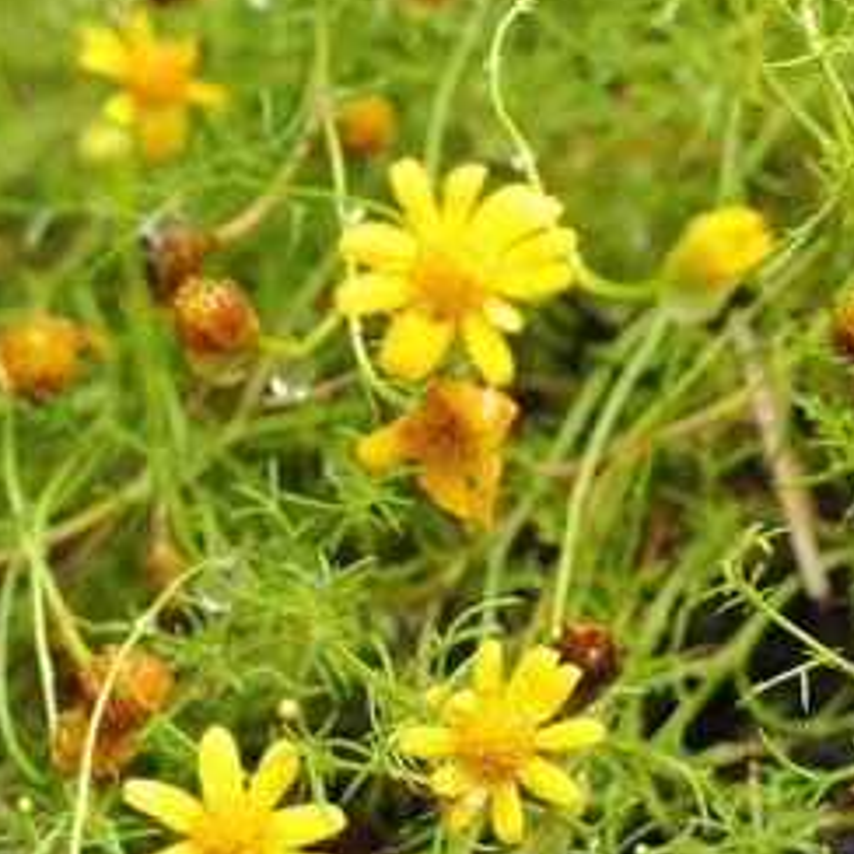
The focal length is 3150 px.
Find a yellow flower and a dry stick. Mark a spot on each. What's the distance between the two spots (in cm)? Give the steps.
Yellow flower: at (456, 267), depth ~ 22.5 cm
Dry stick: at (782, 463), depth ~ 28.2 cm
Difference in the image plane ~ 3.1 cm
Depth difference = 28.2 - 22.5 = 5.7 cm
Straight-line distance = sqrt(difference in the image plane**2 + depth difference**2) = sqrt(3.1**2 + 5.7**2) = 6.5 cm
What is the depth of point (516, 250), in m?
0.226
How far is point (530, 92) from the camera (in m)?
0.297
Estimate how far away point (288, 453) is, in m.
0.296
